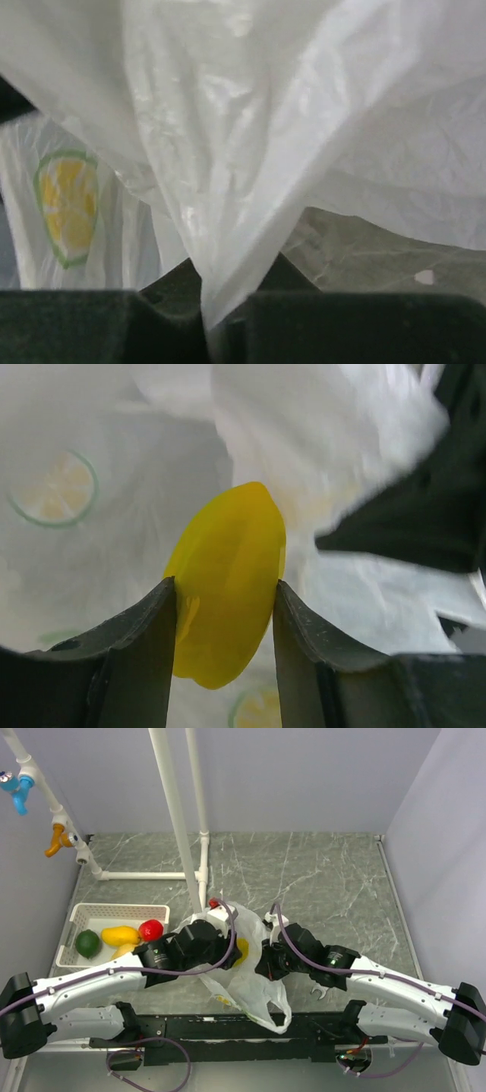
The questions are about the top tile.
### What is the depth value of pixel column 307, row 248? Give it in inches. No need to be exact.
10 in

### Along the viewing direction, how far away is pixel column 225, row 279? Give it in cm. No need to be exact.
9 cm

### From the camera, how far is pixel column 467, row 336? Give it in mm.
31 mm

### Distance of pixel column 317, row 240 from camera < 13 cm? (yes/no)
no

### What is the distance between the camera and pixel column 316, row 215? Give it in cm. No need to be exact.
26 cm

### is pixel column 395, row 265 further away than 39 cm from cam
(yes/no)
no

